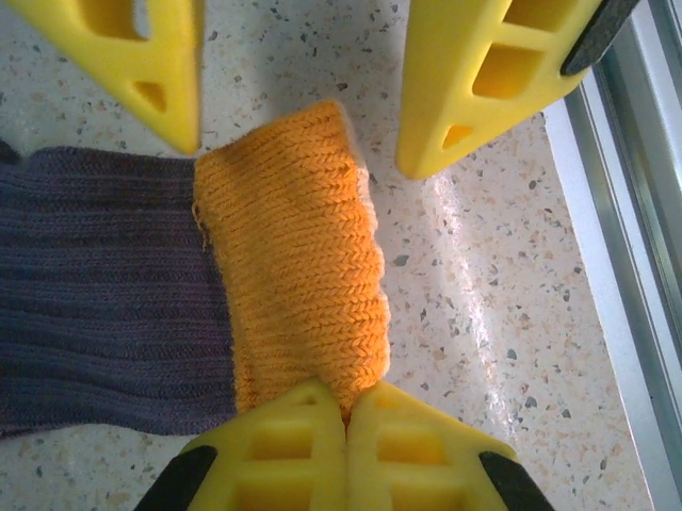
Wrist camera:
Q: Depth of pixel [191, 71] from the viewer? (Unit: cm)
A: 7.3 cm
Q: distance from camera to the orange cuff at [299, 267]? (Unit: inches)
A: 3.5 in
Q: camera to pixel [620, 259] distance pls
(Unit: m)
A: 0.163 m
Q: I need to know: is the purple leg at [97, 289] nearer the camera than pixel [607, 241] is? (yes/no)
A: Yes
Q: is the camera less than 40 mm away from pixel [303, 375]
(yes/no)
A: No
